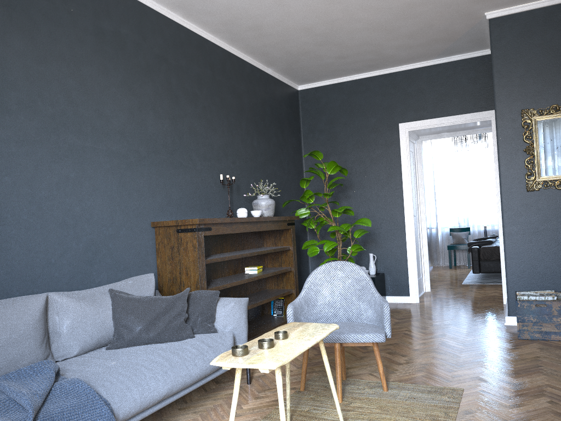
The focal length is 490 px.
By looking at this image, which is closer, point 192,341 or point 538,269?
point 192,341

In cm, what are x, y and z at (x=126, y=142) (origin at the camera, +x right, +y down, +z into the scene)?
(-117, -57, 367)

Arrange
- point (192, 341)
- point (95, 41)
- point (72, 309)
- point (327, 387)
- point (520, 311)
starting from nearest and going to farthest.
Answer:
point (72, 309), point (192, 341), point (327, 387), point (95, 41), point (520, 311)

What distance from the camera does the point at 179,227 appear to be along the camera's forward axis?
12.4ft

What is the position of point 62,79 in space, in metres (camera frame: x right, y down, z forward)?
(-1.43, -0.91, 3.18)

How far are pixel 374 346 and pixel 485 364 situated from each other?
1.00m

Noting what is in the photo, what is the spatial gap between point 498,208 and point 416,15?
2.46m

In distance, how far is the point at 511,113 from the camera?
462 centimetres

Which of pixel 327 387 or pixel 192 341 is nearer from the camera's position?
pixel 192 341

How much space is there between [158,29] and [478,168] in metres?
7.86

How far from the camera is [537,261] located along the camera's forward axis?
4545 mm

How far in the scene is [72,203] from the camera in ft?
10.5

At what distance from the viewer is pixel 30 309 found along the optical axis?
249 cm

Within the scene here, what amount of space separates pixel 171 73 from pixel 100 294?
2.16 m

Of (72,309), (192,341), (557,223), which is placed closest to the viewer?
(72,309)

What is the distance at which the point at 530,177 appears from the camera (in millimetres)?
4539

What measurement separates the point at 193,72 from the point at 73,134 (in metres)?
1.63

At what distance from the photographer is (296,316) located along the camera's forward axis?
3138 mm

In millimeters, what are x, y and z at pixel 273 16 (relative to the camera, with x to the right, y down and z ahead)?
(-63, -1853, 4458)

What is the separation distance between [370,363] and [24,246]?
2.50 m

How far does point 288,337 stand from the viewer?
2333 mm

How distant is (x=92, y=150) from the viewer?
11.1 ft

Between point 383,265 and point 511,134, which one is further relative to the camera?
point 383,265
